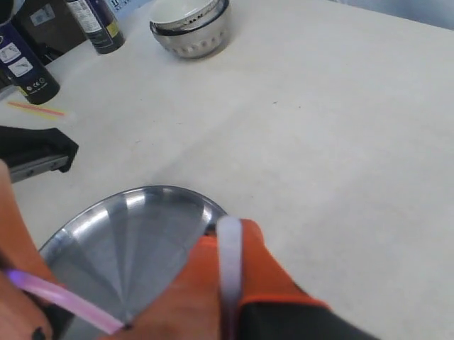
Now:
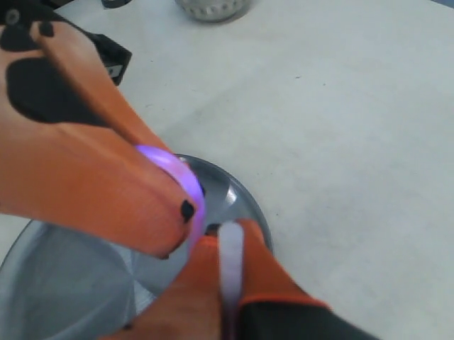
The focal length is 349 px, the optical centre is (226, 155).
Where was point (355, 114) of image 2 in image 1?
[332, 133]
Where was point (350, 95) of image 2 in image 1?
[326, 115]
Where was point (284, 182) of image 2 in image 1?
[267, 205]
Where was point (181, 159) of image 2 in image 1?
[169, 192]
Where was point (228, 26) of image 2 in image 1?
[210, 60]
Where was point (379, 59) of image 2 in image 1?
[352, 78]
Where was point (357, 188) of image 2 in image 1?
[336, 205]
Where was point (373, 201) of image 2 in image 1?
[352, 217]
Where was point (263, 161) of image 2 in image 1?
[246, 187]
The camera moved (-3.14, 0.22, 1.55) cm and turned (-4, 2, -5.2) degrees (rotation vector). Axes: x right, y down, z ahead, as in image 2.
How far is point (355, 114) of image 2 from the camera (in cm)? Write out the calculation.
Match in image 1: (332, 133)
Lens distortion: small
Without the rotation = (332, 133) rotated by (4, -2, 5.2) degrees = (322, 118)
Parallax in x = 322 − 355 = -33 px
Pixels from centre = 322 − 226 = 96 px
Depth = (focal length × move right − pixels from centre × move ahead) / parallax = (349 × (-3.14) − 96 × 1.55) / (-33) = (-1095.86 − 148.8) / (-33) = -1244.66 / (-33) = 37.7 cm
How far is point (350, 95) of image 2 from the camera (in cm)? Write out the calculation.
Match in image 1: (326, 115)
Lens distortion: small
Without the rotation = (326, 115) rotated by (4, -2, 5.2) degrees = (318, 99)
Parallax in x = 318 − 350 = -32 px
Pixels from centre = 318 − 226 = 92 px
Depth = (focal length × move right − pixels from centre × move ahead) / parallax = (349 × (-3.14) − 92 × 1.55) / (-32) = (-1095.86 − 142.6) / (-32) = -1238.46 / (-32) = 38.7 cm
